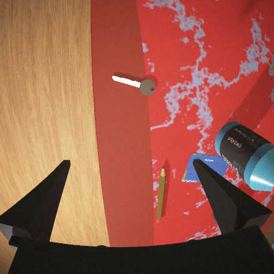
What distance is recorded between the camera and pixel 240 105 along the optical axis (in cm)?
22.5

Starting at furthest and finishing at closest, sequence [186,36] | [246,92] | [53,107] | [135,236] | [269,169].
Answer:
[53,107]
[135,236]
[246,92]
[186,36]
[269,169]

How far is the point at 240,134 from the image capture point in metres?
0.20

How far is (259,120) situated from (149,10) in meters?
0.24

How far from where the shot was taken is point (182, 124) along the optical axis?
0.23 metres

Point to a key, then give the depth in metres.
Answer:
[142, 85], 0.194 metres

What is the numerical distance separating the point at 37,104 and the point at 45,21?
0.61m

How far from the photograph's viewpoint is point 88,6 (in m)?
0.84

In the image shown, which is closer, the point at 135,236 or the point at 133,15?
the point at 133,15

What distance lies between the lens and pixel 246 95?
21.9 cm

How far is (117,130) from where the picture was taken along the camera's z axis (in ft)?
0.71

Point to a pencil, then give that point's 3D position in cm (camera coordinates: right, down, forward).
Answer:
(160,195), at (3.9, 9.4, 26.0)

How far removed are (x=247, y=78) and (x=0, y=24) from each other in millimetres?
1490

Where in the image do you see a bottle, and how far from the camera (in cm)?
[254,159], 16.0 cm

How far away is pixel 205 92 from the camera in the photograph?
21.1 cm

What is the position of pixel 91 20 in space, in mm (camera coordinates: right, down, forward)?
(-50, -135, 158)

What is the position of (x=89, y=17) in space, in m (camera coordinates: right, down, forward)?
(-0.290, -0.787, 0.877)

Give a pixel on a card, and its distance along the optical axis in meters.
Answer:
(208,160), 0.255 meters

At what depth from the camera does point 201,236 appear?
35.8cm

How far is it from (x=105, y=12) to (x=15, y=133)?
53.06 inches
